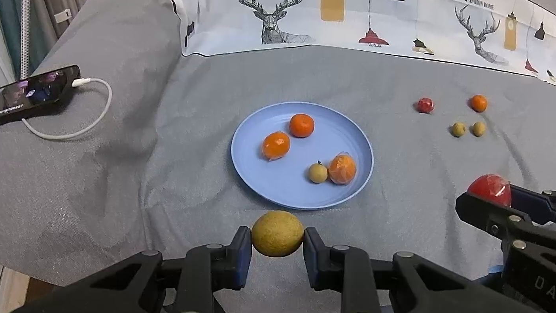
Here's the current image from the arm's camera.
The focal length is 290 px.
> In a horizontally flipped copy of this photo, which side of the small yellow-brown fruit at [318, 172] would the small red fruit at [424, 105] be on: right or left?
left
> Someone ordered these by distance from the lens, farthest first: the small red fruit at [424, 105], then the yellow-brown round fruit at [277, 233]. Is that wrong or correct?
correct
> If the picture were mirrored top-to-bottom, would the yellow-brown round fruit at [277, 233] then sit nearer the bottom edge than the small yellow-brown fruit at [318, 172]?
no
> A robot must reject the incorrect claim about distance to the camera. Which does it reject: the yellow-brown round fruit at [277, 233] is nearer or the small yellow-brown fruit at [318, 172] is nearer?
the small yellow-brown fruit is nearer
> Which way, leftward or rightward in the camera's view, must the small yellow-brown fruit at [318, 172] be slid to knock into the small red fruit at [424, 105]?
rightward
